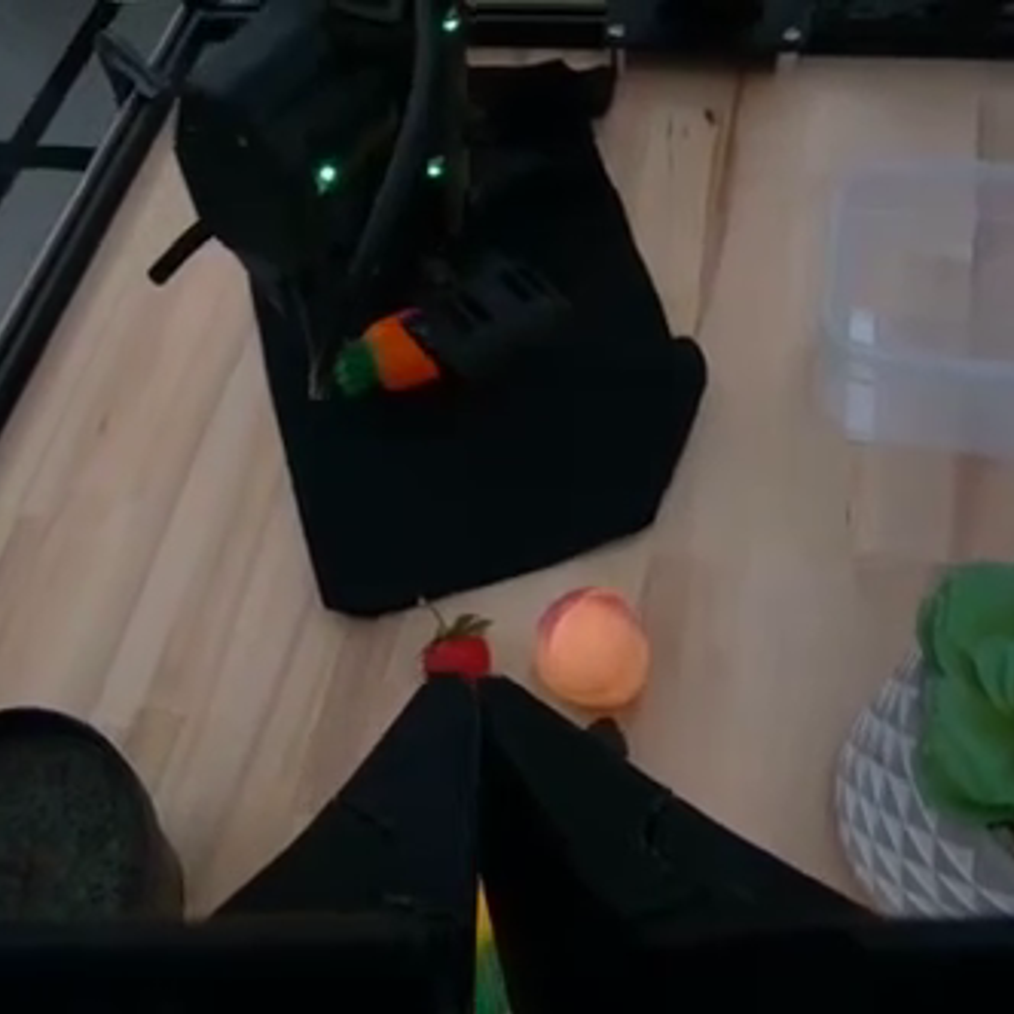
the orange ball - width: 5 centimeters
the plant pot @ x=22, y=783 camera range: 40 centimeters
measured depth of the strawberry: 45 centimeters
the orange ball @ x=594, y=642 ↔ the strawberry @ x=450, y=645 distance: 7 centimeters
